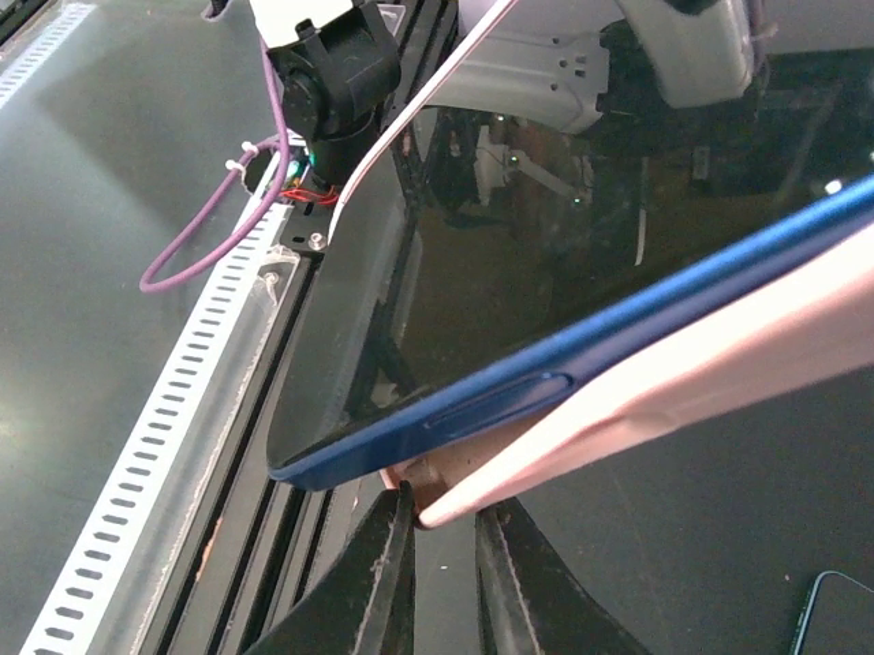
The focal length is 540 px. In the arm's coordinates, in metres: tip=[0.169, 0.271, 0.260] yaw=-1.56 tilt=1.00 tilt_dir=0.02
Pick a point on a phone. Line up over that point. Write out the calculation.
Phone: at (836, 624)
Going straight down, the gripper lands at: (447, 515)
Offset right in the picture ≈ 0.215 m
Offset up in the picture ≈ -0.005 m
Picture right, in the arm's axes = (cos(yaw), sin(yaw)) = (cos(-1.56), sin(-1.56)) = (0.011, -1.000)
Picture up, in the arm's axes = (-sin(yaw), cos(yaw)) = (1.000, 0.011)
Move = offset right × picture right + offset up × picture up = 0.215 × (0.011, -1.000) + (-0.005) × (1.000, 0.011) = (-0.003, -0.215) m
New position = tip + move = (0.169, 0.271) + (-0.003, -0.215) = (0.166, 0.056) m
Distance to move = √((-0.003)² + (-0.215)²) = 0.215 m
Lined up before the move (within 0.02 m)? 0.215 ≥ 0.02, so no
